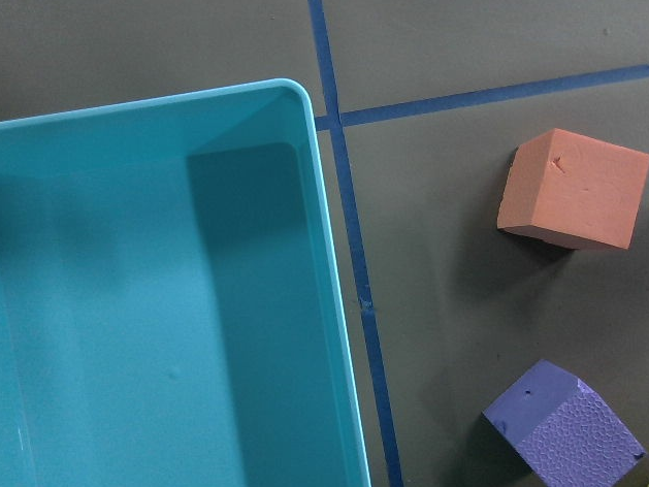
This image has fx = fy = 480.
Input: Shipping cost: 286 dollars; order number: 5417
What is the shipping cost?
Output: The shipping cost is 286 dollars.
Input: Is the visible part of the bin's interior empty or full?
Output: Empty
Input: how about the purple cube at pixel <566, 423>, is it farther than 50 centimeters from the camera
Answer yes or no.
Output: no
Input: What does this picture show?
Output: A teal bin sits on a grey surface marked with blue lines, with an orange block and a purple block to its right.
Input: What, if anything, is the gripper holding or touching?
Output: No gripper is visible, and nothing is seen being held.
